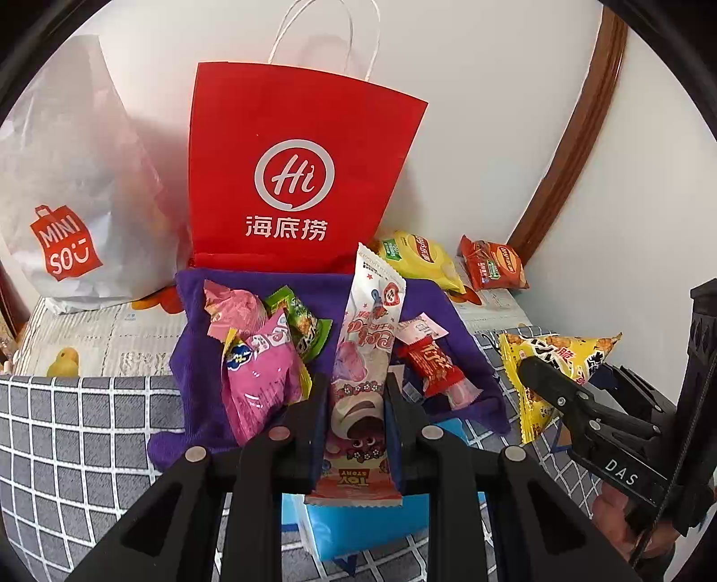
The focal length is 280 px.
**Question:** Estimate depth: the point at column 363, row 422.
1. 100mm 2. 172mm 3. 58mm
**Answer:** 1

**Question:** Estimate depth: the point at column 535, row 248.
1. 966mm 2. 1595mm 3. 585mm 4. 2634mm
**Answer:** 3

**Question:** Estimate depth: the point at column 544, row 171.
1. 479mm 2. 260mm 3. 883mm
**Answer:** 1

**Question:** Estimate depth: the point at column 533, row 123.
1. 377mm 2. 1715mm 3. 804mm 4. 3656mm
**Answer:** 1

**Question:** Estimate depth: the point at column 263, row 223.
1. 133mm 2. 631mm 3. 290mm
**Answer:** 3

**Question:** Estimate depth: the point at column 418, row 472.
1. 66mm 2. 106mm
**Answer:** 1

